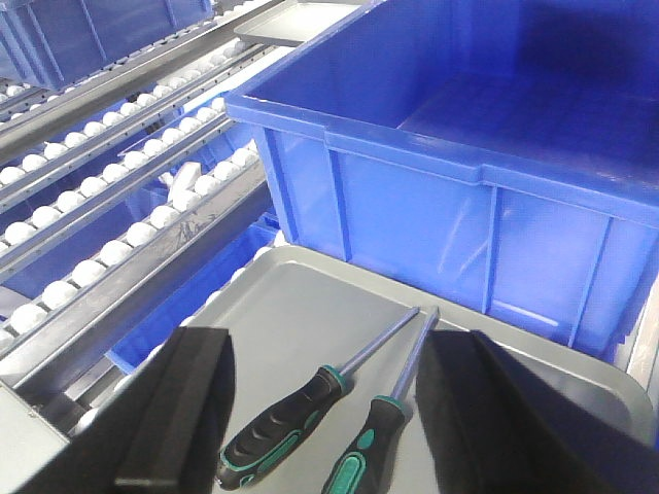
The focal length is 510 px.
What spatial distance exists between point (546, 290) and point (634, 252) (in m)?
0.07

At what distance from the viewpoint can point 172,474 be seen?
7.2 cm

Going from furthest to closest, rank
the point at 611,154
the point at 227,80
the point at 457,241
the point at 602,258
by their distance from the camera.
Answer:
the point at 227,80 → the point at 611,154 → the point at 457,241 → the point at 602,258

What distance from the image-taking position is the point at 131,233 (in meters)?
0.59

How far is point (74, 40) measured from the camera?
931 mm

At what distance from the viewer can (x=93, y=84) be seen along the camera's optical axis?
0.92m

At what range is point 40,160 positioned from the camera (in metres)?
0.74

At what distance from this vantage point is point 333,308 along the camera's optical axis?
463 millimetres

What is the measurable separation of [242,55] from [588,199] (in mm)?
879

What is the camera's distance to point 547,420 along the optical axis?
0.08 meters

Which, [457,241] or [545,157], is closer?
[457,241]

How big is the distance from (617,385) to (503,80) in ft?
1.63

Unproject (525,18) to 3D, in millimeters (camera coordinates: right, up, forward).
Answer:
(260, 284, 685)

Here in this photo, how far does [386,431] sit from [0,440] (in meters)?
0.29

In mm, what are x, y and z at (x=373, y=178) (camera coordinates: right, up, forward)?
(34, 41, 398)

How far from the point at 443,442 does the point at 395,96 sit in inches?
23.39

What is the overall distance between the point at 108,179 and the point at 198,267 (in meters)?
0.27

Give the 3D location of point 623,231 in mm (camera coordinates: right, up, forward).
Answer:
(172, 0, 303)

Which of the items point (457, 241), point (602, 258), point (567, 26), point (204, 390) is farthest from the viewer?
point (567, 26)

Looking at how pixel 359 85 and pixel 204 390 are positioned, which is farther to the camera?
pixel 359 85

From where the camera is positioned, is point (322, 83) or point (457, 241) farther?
point (322, 83)

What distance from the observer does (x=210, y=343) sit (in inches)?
4.19

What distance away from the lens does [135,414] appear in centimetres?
8.5
